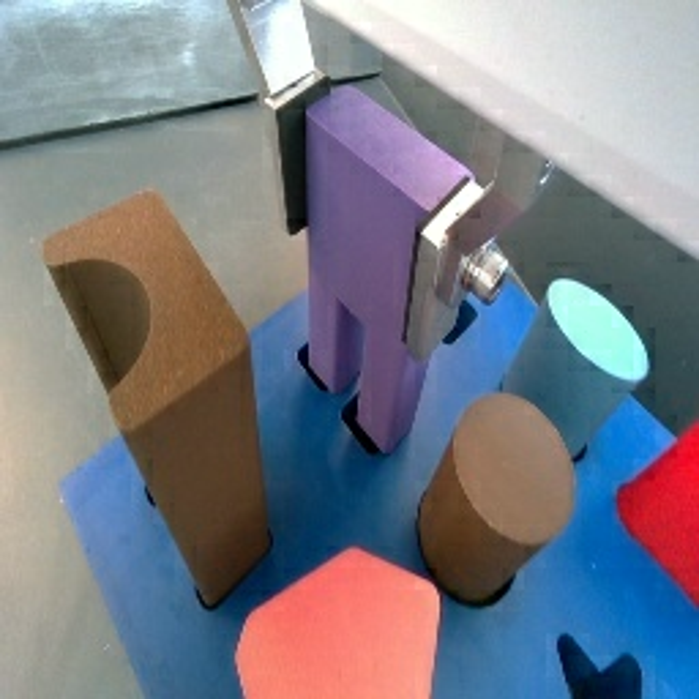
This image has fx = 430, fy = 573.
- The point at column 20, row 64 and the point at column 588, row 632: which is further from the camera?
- the point at column 20, row 64
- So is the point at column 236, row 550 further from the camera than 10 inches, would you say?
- no
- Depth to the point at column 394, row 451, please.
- 7.6 inches
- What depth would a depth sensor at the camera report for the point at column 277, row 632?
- 4.3 inches
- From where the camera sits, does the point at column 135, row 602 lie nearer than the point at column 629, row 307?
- yes
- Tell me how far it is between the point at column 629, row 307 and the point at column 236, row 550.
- 10.0 inches
